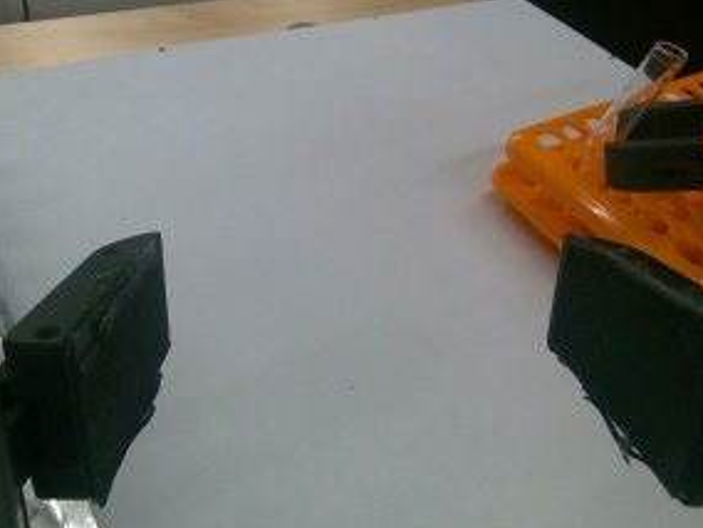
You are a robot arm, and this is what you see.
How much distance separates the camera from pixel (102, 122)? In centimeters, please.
31.1 cm
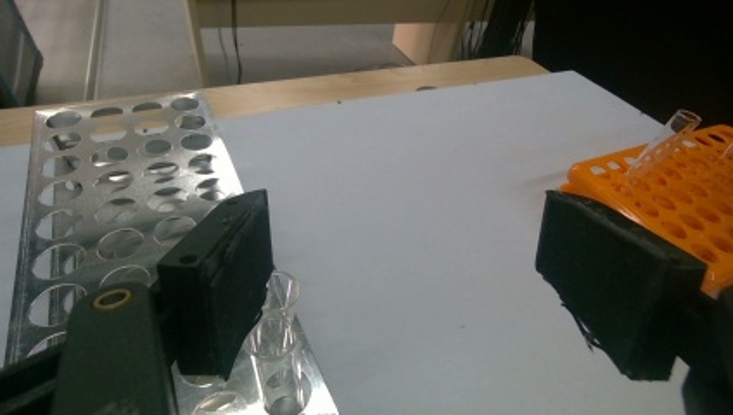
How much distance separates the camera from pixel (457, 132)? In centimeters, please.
41.5 cm
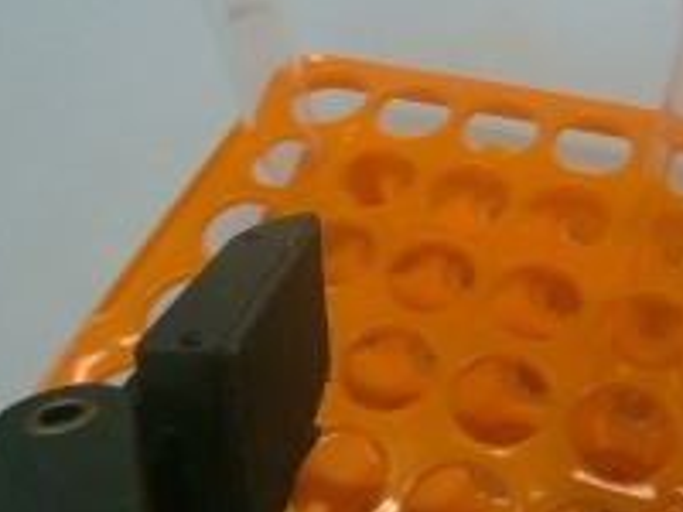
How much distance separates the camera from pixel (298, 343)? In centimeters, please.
9.1 cm
